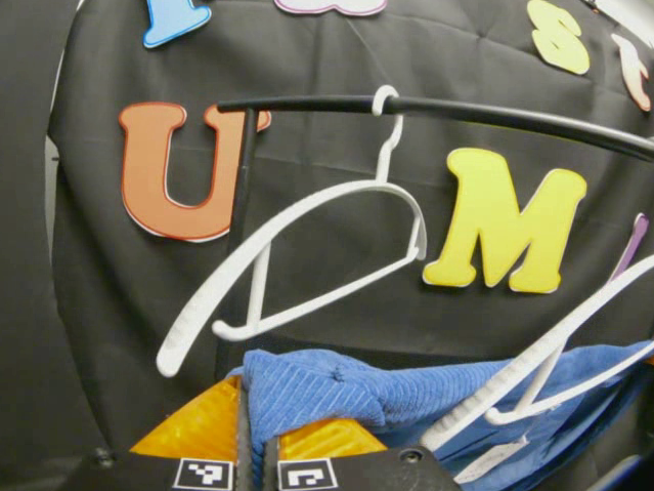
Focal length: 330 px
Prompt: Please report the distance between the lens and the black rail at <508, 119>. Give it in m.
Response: Estimated at 0.182 m.

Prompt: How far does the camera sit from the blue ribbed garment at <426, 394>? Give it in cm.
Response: 12.2 cm.

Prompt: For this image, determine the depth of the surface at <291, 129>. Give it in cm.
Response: Roughly 50.8 cm.

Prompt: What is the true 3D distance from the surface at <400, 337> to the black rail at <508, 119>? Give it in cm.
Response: That's roughly 49.4 cm.

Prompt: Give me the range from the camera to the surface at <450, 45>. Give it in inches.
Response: The camera is 18.8 in from the surface at <450, 45>.

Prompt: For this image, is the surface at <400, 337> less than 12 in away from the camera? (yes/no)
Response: No.

